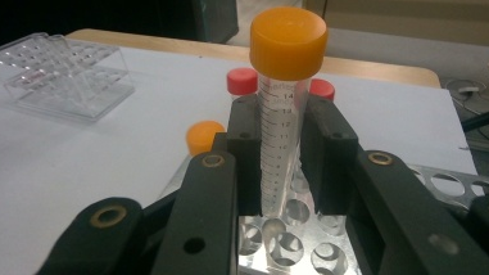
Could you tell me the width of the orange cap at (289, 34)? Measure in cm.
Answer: 1.8
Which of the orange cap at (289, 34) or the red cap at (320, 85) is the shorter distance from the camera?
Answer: orange cap
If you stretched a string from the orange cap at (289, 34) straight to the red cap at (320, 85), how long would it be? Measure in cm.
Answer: 10.2
